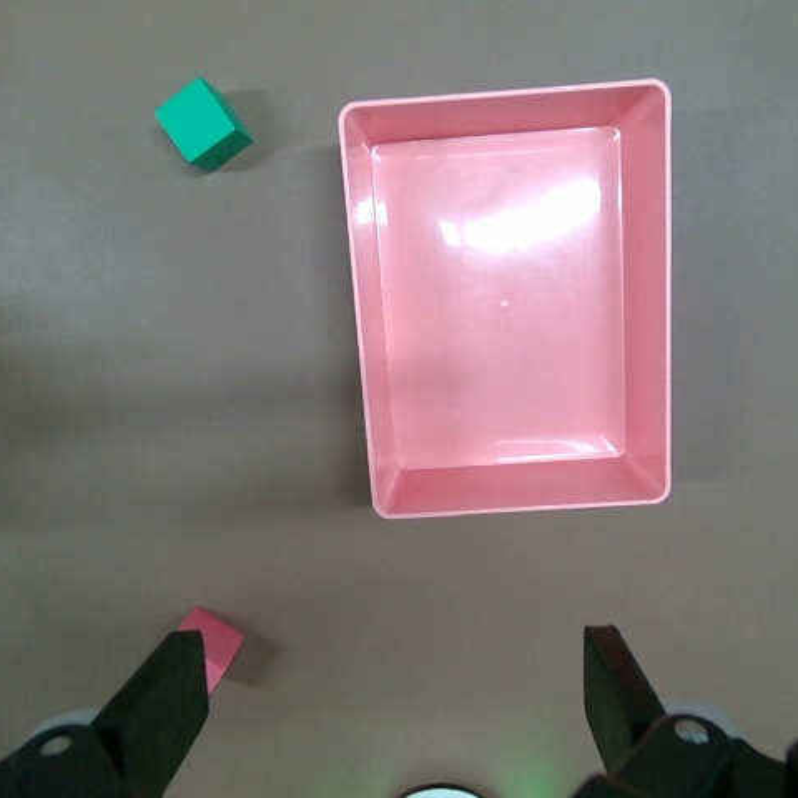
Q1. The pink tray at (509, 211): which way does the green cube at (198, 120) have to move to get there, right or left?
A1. right

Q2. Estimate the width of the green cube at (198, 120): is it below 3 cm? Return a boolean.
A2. false

